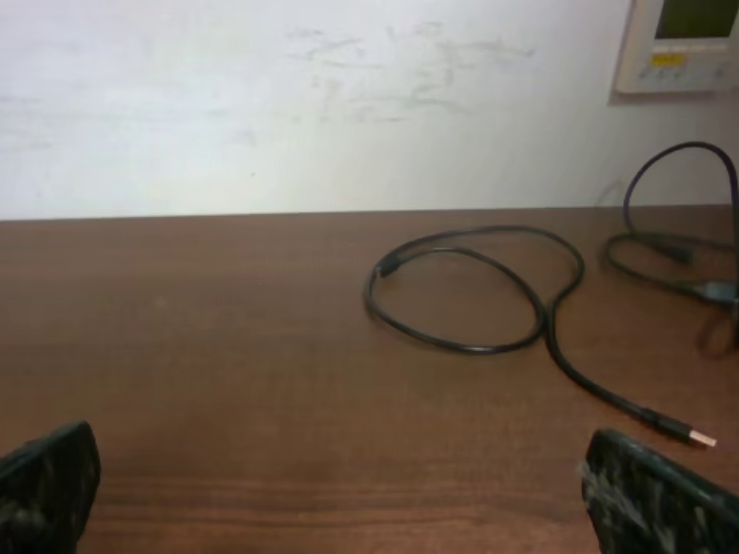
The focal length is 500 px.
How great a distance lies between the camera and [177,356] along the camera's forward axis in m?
0.384

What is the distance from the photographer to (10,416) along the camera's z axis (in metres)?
0.326

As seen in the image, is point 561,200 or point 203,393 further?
point 561,200

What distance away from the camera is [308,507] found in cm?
27.4

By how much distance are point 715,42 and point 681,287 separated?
0.273 metres

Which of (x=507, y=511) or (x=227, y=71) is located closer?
(x=507, y=511)

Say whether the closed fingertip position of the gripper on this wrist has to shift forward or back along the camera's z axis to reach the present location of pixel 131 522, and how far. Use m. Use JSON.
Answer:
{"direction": "forward", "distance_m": 0.168}

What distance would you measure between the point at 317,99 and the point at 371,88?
0.061m

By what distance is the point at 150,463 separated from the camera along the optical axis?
29.6 cm

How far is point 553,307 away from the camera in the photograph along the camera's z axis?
17.72 inches

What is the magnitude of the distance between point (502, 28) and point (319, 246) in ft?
0.992

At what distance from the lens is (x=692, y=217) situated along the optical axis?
2.058ft

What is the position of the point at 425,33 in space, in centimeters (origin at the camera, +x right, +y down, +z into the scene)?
(5.9, -25.8, 52.8)

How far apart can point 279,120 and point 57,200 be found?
0.298m

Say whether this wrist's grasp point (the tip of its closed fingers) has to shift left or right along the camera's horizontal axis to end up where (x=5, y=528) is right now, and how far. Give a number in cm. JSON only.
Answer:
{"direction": "left", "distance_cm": 4.7}

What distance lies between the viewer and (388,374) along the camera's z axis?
0.371 meters

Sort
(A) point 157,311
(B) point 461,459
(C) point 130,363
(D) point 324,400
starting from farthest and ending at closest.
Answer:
(A) point 157,311 → (C) point 130,363 → (D) point 324,400 → (B) point 461,459

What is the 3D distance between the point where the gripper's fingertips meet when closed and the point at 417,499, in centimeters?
20.8

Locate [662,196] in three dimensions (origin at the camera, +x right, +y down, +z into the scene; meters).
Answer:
(0.371, -0.102, 0.649)

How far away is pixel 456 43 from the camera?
536 mm

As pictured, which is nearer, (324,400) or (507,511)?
(507,511)

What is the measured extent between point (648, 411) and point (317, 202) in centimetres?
42.0

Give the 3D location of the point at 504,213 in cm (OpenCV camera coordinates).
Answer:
(16.7, -8.0, 63.3)

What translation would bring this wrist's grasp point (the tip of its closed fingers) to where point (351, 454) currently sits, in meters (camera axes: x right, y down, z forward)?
(-0.006, 0.075, 0.212)

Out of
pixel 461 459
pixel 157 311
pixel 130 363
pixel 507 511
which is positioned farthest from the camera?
pixel 157 311

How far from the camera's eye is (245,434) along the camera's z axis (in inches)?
12.51

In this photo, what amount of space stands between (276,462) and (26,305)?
308 millimetres
